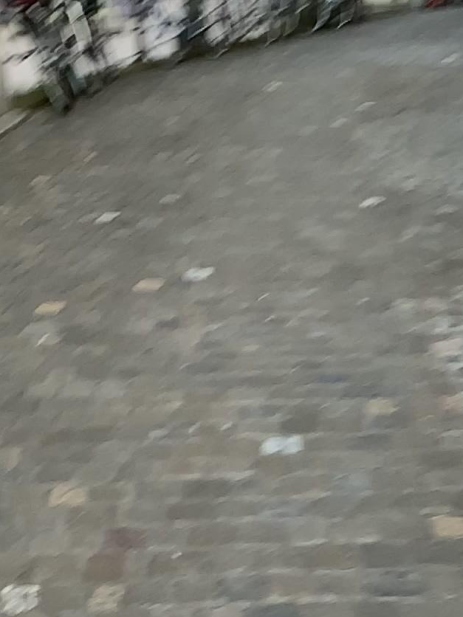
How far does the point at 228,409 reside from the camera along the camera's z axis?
3.14m

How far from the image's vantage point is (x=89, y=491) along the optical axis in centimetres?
272

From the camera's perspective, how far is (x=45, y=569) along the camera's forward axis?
7.88ft

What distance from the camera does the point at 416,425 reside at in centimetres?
298

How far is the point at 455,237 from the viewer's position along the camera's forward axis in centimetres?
463

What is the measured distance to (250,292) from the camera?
13.4 ft

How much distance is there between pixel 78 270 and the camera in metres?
4.39

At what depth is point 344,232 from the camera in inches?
188

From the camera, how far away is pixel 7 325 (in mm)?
3856
